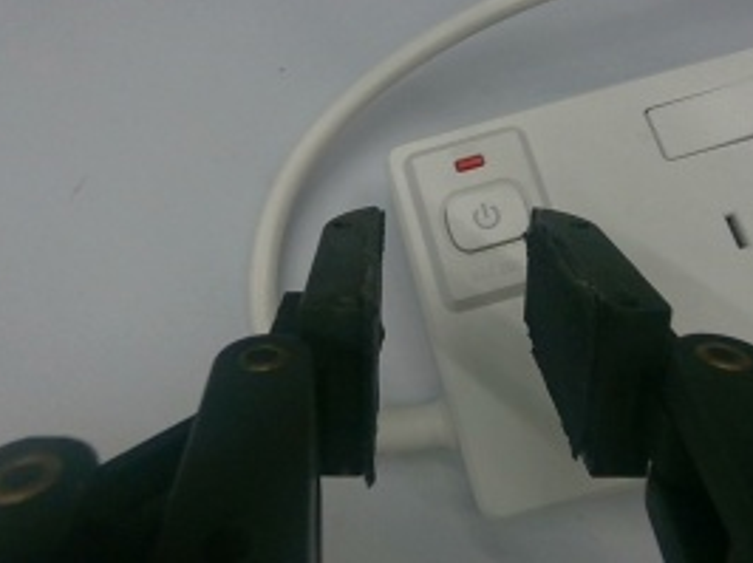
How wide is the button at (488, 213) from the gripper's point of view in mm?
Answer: 19 mm.
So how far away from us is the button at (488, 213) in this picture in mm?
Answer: 139 mm.
